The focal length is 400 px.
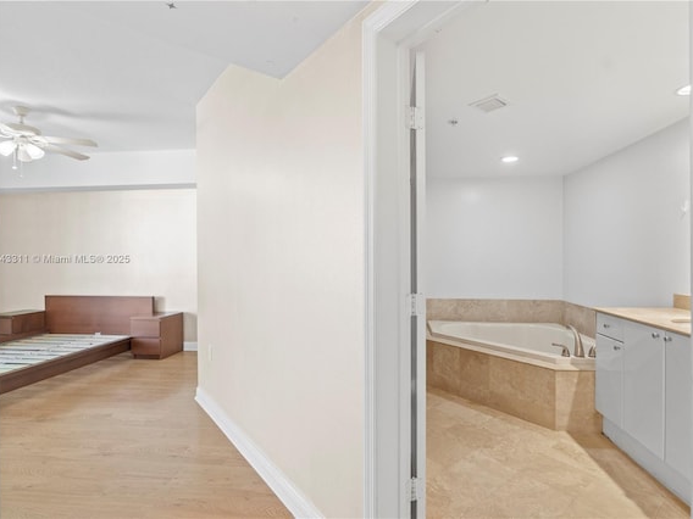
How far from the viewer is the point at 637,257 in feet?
10.9

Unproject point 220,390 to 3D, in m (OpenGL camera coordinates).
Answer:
(-0.97, -1.01, -3.16)

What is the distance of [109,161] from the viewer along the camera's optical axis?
16.4ft

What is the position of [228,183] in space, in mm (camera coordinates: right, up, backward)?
(-846, 551, -2961)

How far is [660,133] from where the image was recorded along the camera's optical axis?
3.04 m

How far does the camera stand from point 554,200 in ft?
15.6

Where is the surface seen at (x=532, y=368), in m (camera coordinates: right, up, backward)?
(1.45, -0.85, -3.10)

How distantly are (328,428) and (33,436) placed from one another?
98.6 inches

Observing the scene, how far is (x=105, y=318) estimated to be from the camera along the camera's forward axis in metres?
6.14

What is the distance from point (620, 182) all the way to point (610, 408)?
204cm

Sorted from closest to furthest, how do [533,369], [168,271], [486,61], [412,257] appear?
[412,257] < [486,61] < [533,369] < [168,271]

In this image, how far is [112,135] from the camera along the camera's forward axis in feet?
14.3

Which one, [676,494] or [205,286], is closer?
[676,494]

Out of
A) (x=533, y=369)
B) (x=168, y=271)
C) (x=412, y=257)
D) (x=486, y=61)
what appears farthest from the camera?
(x=168, y=271)

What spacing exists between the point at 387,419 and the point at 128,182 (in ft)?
15.3

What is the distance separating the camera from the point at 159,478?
238 cm

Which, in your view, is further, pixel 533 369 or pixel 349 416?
pixel 533 369

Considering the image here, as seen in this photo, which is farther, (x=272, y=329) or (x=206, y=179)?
(x=206, y=179)

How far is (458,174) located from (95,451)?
14.2 feet

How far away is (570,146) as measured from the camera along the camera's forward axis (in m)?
3.54

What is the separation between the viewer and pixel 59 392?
157 inches

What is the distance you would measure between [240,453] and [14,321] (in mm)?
4786

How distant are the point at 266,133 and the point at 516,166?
3042mm
